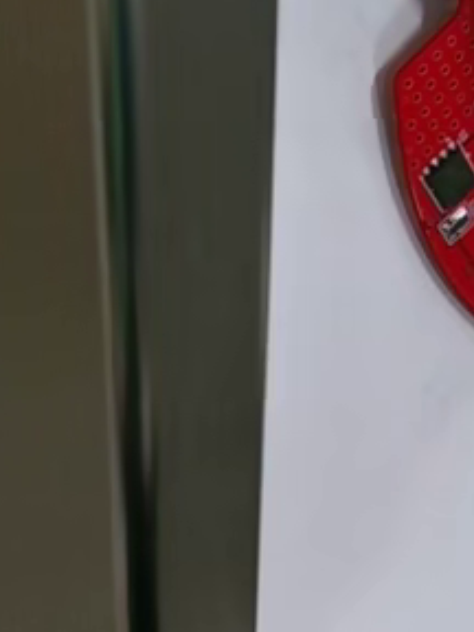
Question: Estimate depth: pixel (323, 86).
Answer: approx. 112 millimeters

Question: Tell me the distance between pixel (27, 290) and pixel (299, 521).
Answer: approx. 60 millimeters

Question: Pixel (437, 459) is how far from the camera?
Answer: approx. 145 millimeters

Question: the camera and pixel (360, 492) less than 300 millimeters apart? Return a boolean.
Answer: true

